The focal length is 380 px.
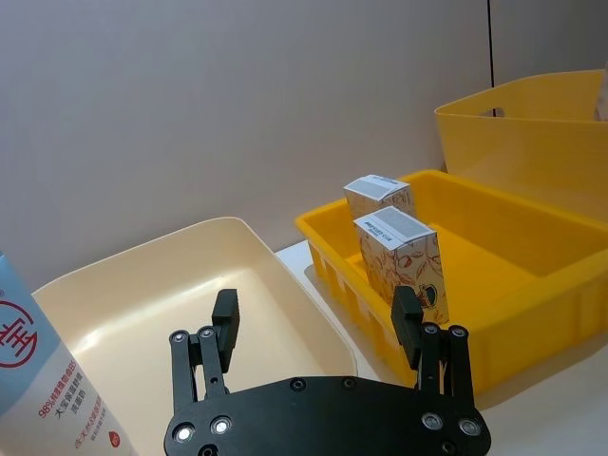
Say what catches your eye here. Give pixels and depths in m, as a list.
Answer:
- tube [42, 379]: 0.202 m

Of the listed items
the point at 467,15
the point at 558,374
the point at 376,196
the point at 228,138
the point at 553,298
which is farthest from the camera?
the point at 467,15

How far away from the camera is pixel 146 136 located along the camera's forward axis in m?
0.412

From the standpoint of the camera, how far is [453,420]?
11.3 centimetres

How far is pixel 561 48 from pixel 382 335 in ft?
1.965

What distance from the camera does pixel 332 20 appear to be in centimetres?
44.5

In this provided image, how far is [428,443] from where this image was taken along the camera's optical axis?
107 mm

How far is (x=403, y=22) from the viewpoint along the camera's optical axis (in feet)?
1.570

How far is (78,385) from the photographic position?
0.223m

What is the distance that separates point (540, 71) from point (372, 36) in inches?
12.31

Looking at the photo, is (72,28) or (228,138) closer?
(72,28)

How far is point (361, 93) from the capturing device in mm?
488

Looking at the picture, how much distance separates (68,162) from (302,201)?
0.275m

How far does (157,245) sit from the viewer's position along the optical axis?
17.30 inches

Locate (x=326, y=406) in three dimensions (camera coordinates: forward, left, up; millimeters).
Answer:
(119, -7, -56)

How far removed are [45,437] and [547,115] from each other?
0.674 m

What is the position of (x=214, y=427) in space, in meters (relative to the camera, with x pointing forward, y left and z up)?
(0.114, 0.027, -0.061)

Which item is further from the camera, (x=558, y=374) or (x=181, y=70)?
(x=181, y=70)
